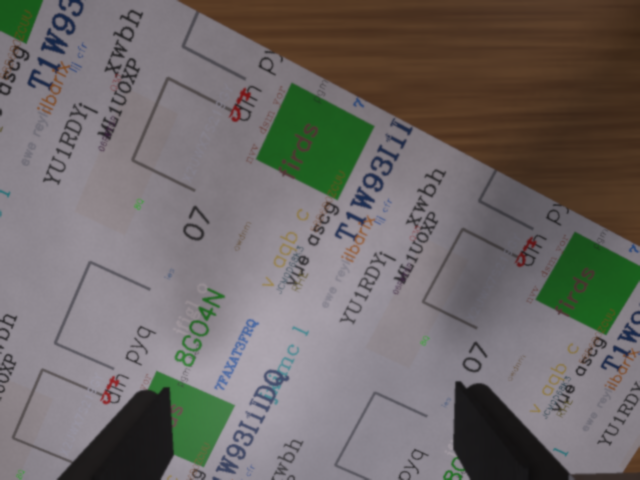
1. Compute the depth of the spot at (x=267, y=405) in camera coordinates. Give it in cm.
approximately 14.0 cm
2. Depth estimate for the spot at (x=540, y=180), please. Give it in cm.
approximately 13.2 cm
3. Estimate the real-world distance between the spot at (x=120, y=84) and the spot at (x=382, y=444). Give it in cm.
approximately 16.5 cm
4. Give the depth of the spot at (x=382, y=444) relative to the camera. Give it in cm.
approximately 14.4 cm
5. Estimate how far from the lens the spot at (x=133, y=27) is. Give it in cm.
approximately 12.2 cm
